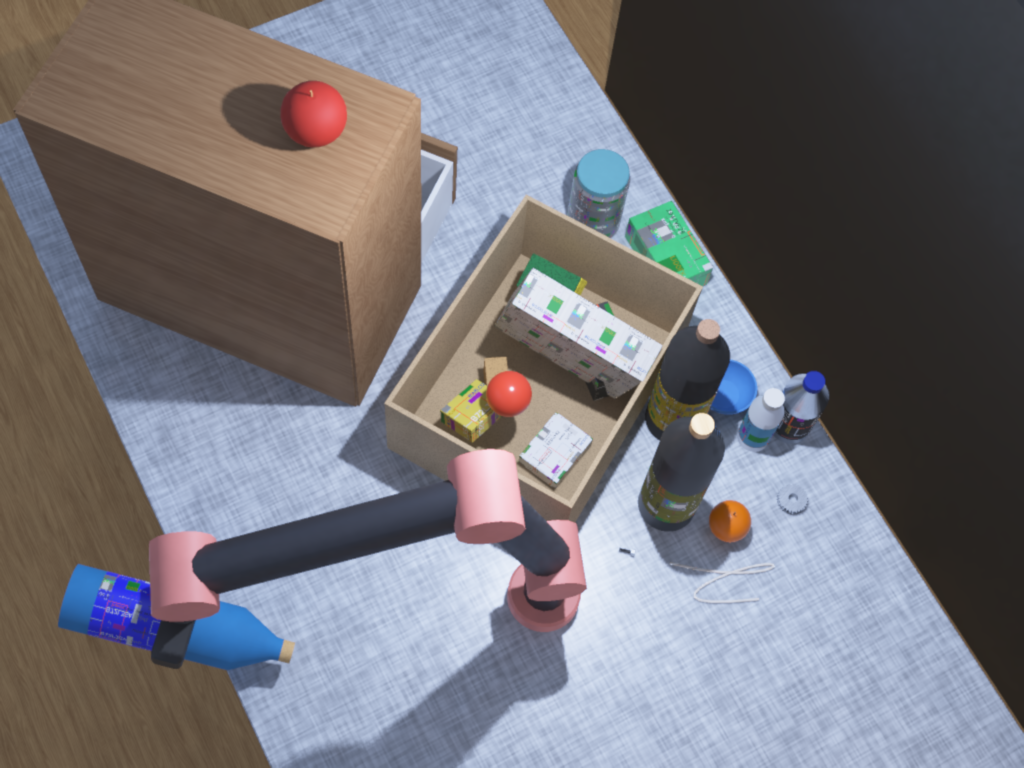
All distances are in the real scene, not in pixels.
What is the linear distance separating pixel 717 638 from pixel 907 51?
2.997 ft

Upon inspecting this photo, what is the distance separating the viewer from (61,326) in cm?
299.8

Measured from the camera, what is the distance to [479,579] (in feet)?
6.974

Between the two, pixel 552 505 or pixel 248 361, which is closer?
pixel 552 505

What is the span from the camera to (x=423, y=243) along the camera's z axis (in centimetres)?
228.0

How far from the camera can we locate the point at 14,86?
10.592 feet

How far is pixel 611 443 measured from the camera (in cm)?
206.2

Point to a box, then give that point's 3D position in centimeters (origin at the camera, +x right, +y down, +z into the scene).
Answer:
(469,412), at (-6.2, 4.2, 213.7)

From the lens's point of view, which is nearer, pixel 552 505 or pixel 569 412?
pixel 552 505

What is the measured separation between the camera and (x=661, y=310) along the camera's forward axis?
225.7cm

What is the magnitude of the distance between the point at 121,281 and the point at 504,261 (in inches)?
22.66

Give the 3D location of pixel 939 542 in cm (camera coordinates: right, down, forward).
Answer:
(80.5, 29.8, 275.5)

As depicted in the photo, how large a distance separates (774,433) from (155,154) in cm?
101.1

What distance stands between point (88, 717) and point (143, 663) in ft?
0.442

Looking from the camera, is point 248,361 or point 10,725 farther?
point 10,725

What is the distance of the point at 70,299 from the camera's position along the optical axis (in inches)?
89.52

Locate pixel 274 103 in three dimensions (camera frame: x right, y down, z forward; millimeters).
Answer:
(-299, -353, 1843)

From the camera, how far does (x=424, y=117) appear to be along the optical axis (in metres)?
2.446
